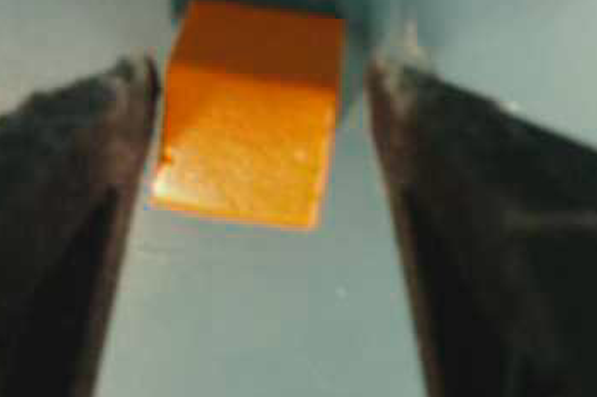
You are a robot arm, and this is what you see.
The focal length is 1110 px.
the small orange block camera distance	15.2 centimetres
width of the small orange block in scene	2.3 centimetres
